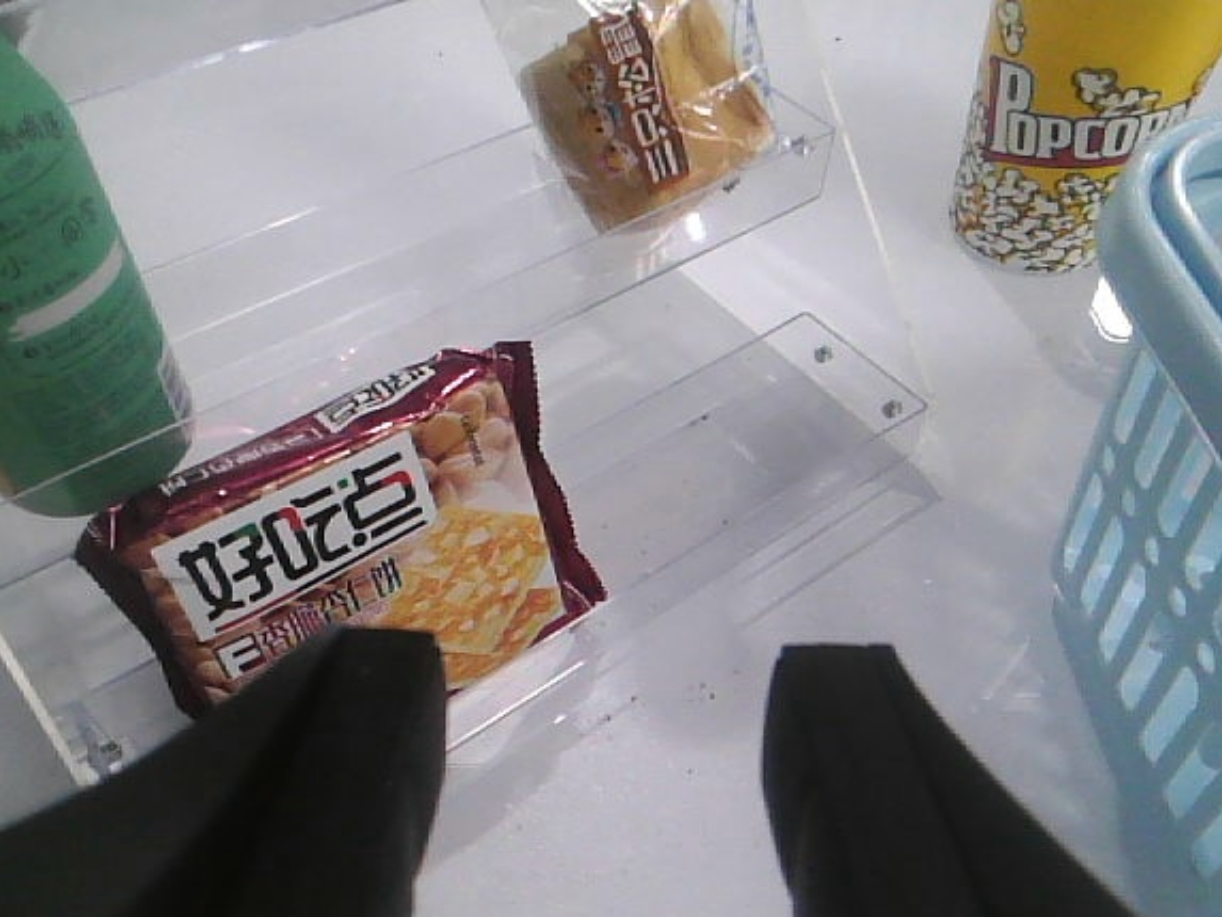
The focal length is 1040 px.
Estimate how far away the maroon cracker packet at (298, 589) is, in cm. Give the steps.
Real span: about 13.5 cm
Endpoints: (158, 656), (549, 471)
Apparent span = sqrt((549 - 158)^2 + (656 - 471)^2) = 433 px
Depth = focal length * real span / apparent span = 1040 * 13.5 / 433 = 32.4 cm
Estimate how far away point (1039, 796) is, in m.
0.373
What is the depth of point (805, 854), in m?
0.096
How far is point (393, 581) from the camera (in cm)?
33.7
